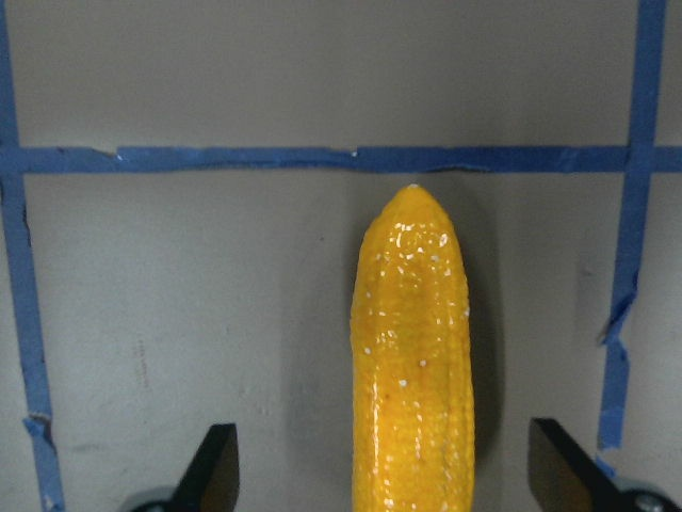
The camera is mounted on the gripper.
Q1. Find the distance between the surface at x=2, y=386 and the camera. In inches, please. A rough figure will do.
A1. 7 in.

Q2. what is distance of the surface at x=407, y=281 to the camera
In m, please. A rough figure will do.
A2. 0.14 m.

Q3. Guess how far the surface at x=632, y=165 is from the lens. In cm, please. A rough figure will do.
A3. 17 cm.

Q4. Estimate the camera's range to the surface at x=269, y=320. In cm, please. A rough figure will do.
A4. 18 cm.

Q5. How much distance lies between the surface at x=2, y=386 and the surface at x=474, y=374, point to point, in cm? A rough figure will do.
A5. 18 cm.

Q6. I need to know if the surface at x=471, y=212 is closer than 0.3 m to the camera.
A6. Yes.

